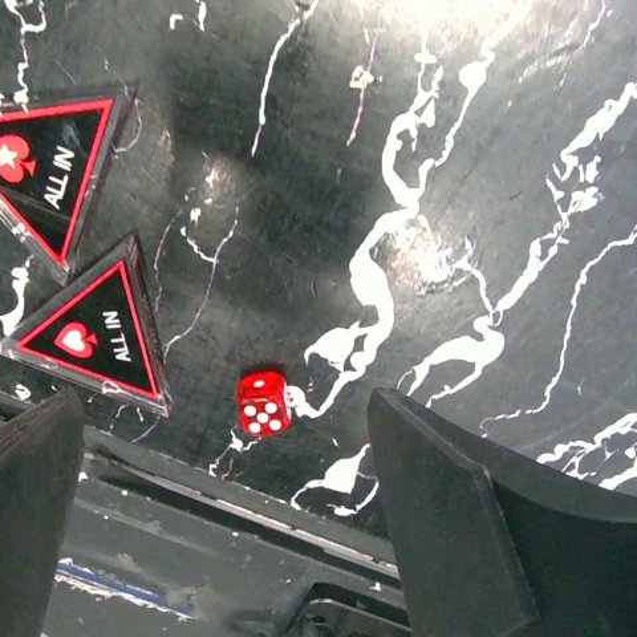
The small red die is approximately 17 millimetres in width.
